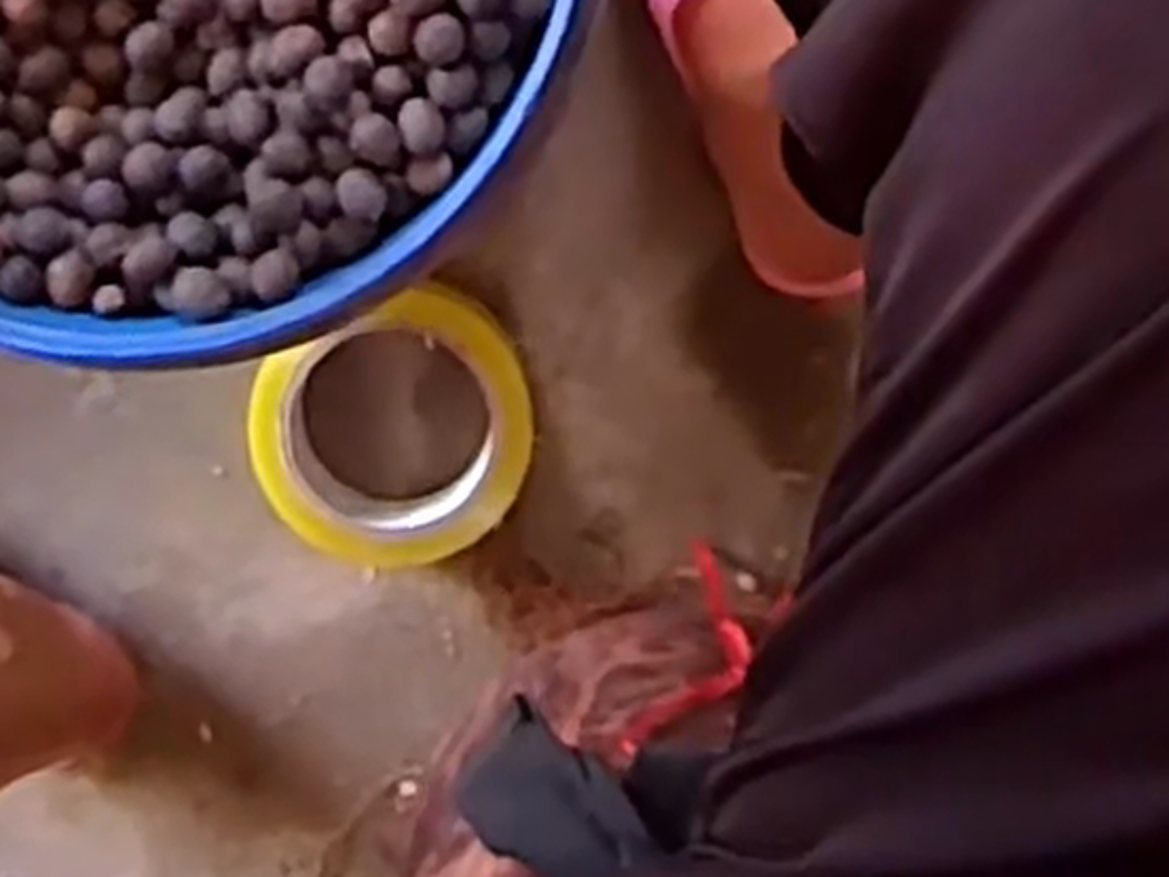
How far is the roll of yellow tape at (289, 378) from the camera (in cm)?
67.6
